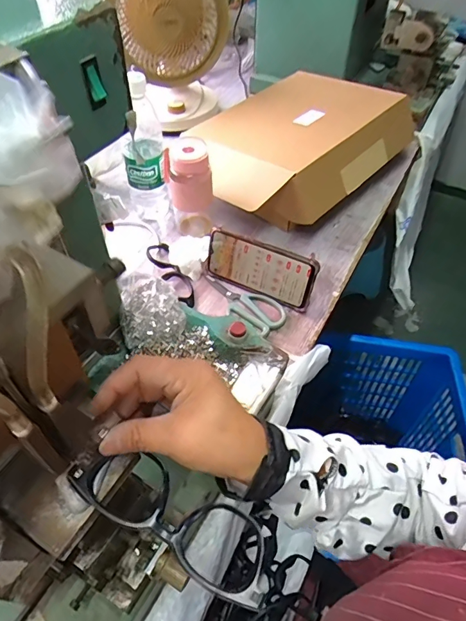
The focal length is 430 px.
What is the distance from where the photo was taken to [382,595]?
10.49 inches

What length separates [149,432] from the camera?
0.893 feet

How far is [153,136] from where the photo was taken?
69.9 centimetres

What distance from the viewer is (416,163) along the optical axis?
93.0 cm

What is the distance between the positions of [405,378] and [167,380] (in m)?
0.96

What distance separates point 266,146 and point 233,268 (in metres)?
0.62

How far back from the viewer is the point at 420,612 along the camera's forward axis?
246mm

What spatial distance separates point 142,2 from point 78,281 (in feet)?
2.56

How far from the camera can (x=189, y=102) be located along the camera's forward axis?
0.98 m

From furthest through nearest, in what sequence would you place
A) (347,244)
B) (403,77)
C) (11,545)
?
1. (403,77)
2. (347,244)
3. (11,545)

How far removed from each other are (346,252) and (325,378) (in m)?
0.55

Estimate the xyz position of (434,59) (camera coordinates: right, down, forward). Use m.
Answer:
(0.469, -0.584, 1.000)

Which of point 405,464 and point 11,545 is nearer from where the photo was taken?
point 11,545

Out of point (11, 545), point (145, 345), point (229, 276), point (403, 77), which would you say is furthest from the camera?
point (403, 77)

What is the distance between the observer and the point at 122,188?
0.83 m

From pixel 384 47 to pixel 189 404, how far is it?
106.5cm

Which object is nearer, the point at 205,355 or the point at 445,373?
the point at 205,355

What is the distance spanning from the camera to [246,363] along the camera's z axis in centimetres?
49.3

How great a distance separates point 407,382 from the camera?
109.8 cm

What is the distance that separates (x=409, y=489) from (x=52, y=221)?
316 millimetres

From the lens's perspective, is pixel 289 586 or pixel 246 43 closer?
pixel 289 586

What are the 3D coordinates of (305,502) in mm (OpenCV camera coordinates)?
(51, 135, 301)

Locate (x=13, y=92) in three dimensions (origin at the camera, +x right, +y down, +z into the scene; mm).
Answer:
(-58, -57, 112)
